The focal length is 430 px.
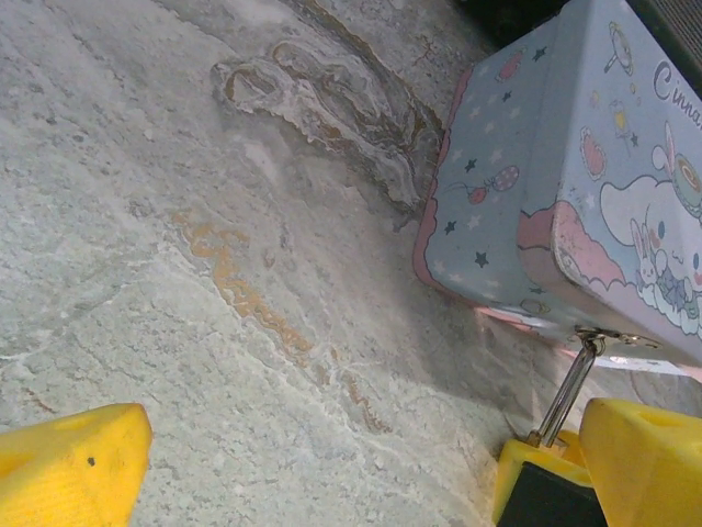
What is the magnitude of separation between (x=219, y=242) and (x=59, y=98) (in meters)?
0.066

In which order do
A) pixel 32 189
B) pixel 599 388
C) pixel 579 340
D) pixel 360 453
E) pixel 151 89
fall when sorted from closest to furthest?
pixel 32 189 < pixel 151 89 < pixel 360 453 < pixel 579 340 < pixel 599 388

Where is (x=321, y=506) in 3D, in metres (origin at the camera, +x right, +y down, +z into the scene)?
(-0.014, 0.096, 0.169)

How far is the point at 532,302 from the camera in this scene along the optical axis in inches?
6.72

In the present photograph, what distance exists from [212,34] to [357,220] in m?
0.091

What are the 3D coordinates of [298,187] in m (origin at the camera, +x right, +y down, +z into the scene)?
(-0.023, -0.031, 0.175)

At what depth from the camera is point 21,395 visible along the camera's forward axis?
0.122 meters

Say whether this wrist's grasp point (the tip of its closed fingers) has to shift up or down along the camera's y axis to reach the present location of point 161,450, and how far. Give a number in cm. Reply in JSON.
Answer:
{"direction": "down", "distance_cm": 2.6}

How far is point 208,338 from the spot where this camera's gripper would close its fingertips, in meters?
0.080

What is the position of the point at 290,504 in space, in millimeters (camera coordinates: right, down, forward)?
(-25, 91, 162)

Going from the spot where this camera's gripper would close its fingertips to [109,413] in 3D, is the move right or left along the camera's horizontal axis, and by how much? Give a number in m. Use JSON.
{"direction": "left", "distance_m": 0.050}

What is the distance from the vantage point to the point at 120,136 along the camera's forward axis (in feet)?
0.464

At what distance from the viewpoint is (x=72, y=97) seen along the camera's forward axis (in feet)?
0.443

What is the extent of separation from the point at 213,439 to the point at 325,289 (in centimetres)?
6.9

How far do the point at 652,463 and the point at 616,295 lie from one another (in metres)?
0.100

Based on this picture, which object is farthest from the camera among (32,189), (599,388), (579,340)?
(599,388)

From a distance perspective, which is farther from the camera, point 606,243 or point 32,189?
point 606,243

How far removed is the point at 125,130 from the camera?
14.2 cm

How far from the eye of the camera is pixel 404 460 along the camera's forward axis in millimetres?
192

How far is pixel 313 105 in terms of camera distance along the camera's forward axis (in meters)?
0.182

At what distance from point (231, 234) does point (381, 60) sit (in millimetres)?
112

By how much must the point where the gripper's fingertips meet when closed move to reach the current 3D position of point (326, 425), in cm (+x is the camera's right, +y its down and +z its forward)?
(-1.3, 3.0, 8.0)

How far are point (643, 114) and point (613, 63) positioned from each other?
0.027m

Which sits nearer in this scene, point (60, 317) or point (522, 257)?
point (60, 317)

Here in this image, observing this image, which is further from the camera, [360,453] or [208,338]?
[360,453]

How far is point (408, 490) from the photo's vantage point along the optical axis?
0.629 feet

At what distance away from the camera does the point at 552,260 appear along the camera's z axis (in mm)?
141
